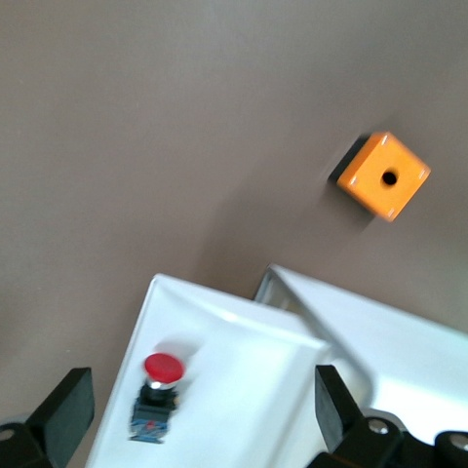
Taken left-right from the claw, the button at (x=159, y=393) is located 5.0 cm to the left.
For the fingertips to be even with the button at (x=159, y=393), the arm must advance 16.5 cm.
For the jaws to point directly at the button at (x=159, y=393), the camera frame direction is down.
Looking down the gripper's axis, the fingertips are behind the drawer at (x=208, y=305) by 14.7 cm.
